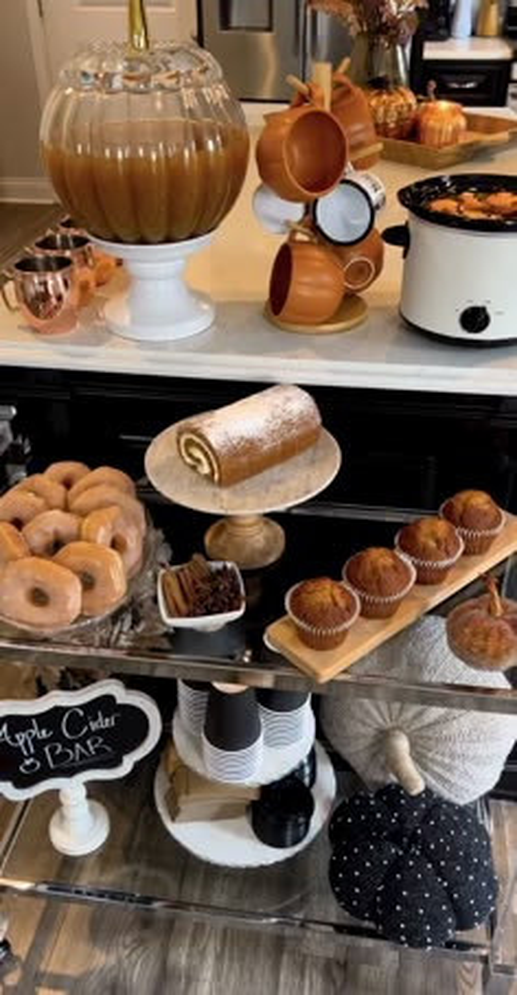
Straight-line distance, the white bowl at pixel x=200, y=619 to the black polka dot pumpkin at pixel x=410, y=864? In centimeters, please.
51.0 cm

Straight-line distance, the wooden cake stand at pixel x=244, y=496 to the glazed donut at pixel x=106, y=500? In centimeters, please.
17.0 cm

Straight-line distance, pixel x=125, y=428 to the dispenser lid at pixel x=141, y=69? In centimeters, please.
49.0 cm

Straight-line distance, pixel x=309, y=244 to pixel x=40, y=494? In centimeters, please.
46.8 cm

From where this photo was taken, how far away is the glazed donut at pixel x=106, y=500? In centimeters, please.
158.8 cm

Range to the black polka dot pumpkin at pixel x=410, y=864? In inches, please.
70.3 in

